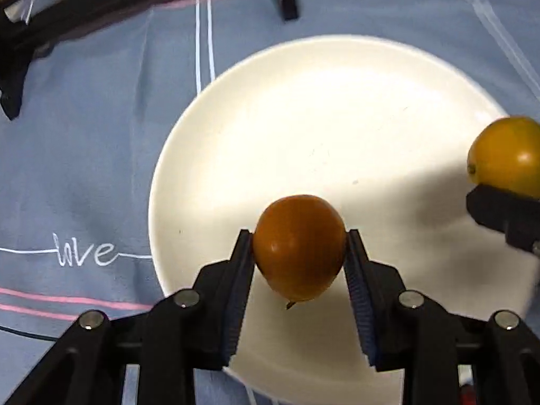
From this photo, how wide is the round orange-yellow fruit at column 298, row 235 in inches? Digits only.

1.3

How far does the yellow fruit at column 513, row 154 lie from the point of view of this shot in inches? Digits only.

4.0

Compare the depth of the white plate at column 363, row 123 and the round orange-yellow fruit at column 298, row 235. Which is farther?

white plate

